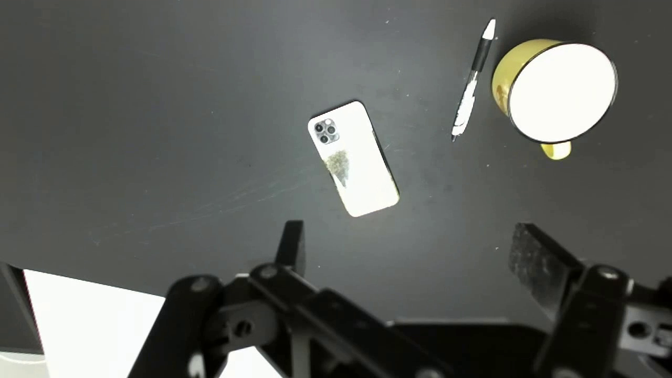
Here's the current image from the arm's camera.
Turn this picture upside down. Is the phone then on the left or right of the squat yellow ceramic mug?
Right
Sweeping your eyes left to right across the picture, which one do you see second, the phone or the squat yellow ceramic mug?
The squat yellow ceramic mug
